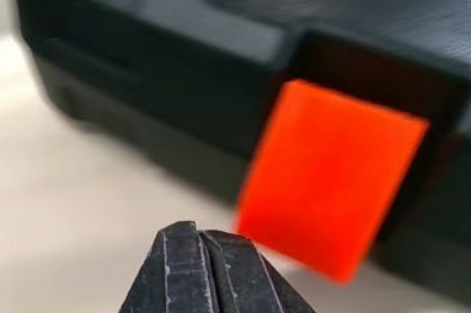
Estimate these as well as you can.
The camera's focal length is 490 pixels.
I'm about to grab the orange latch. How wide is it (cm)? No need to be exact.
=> 3
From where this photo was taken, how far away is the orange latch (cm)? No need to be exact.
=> 11
